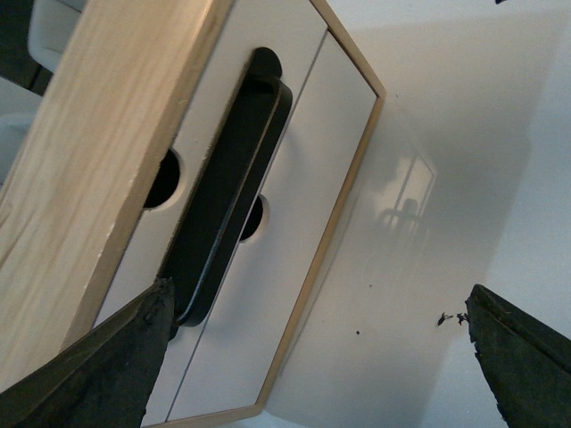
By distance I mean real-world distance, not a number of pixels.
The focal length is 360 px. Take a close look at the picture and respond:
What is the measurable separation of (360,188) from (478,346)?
272mm

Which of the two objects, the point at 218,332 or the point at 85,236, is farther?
the point at 218,332

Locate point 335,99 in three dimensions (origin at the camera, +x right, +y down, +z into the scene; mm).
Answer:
(43, -103, 305)

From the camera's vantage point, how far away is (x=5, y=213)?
0.318m

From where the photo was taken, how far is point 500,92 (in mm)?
306

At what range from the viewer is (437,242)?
0.301m

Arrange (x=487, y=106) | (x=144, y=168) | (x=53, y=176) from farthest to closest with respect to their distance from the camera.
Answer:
(x=487, y=106)
(x=53, y=176)
(x=144, y=168)

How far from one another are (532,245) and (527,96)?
127 mm

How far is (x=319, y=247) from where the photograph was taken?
0.348m

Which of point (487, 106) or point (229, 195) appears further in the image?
point (487, 106)

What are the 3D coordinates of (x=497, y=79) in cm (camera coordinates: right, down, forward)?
(18.7, -12.3, 31.1)

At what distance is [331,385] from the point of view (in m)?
0.319

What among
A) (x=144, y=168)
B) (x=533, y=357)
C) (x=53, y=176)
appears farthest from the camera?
(x=53, y=176)

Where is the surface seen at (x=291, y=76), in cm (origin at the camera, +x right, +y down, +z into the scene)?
(0.4, -10.1, 25.2)

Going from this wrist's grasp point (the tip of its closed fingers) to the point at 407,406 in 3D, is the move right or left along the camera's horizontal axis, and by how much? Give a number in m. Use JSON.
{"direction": "right", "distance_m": 0.087}

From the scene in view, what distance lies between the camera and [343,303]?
0.334m

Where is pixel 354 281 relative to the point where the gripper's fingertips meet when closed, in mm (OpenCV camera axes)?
(56, 37, 232)

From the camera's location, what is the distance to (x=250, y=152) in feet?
0.683

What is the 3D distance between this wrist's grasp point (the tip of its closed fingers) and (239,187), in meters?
0.117

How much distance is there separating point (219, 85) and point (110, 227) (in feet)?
0.337

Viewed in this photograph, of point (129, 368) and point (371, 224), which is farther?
point (371, 224)

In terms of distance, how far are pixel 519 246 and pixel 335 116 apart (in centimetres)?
17.9

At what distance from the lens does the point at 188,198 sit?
0.714ft

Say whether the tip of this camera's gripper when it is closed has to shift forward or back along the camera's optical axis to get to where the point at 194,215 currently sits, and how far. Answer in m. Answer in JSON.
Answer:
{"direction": "forward", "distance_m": 0.116}

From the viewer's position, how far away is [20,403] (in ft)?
0.193

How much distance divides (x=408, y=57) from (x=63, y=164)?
0.336m

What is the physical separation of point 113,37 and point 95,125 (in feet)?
0.258
